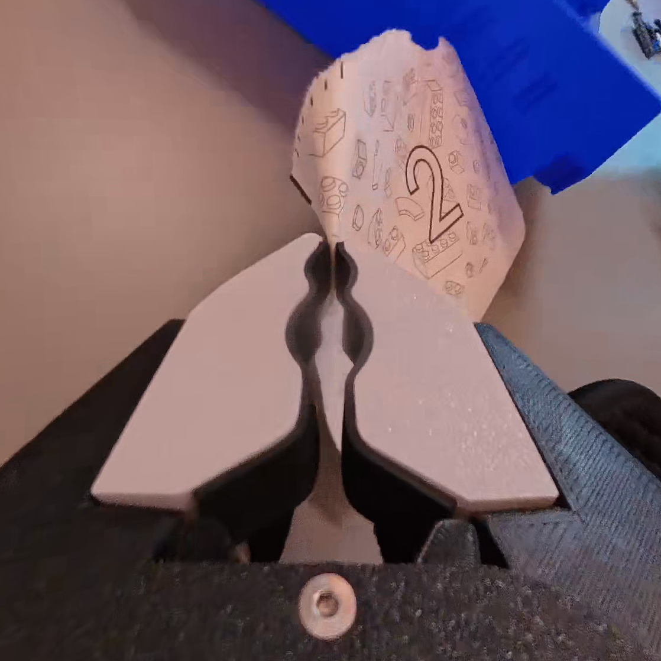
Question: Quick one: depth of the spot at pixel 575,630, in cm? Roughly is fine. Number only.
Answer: 5

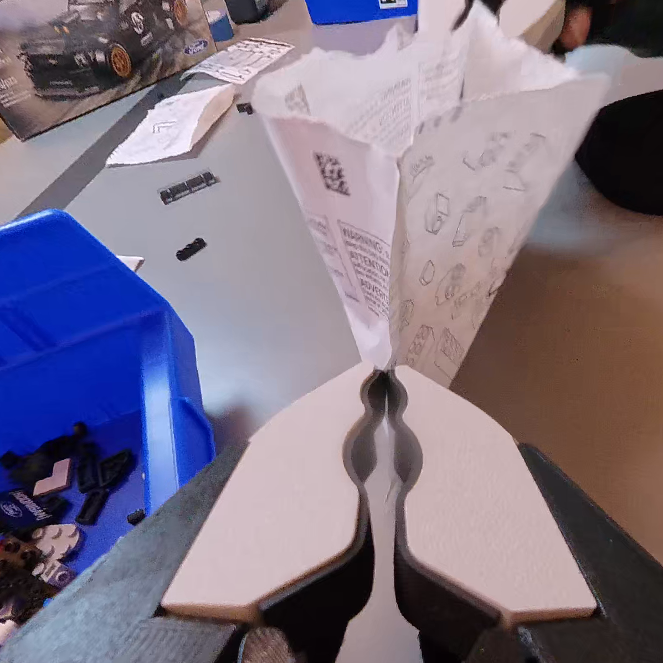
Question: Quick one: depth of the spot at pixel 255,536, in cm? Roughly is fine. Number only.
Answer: 7

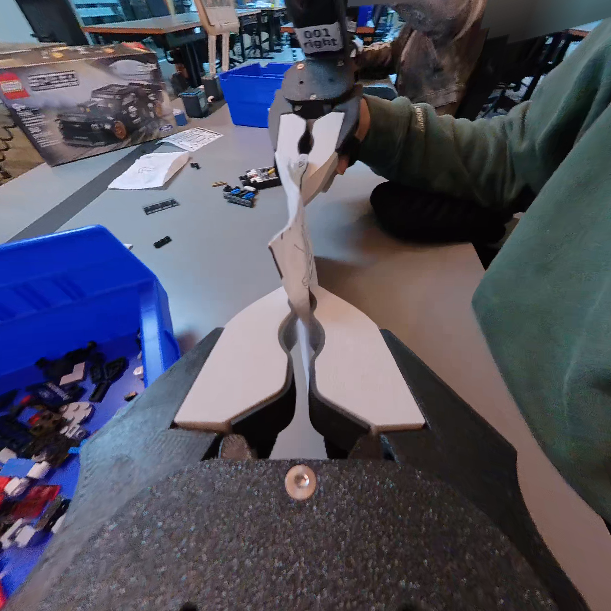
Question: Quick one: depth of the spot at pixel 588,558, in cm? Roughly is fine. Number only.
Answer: 14

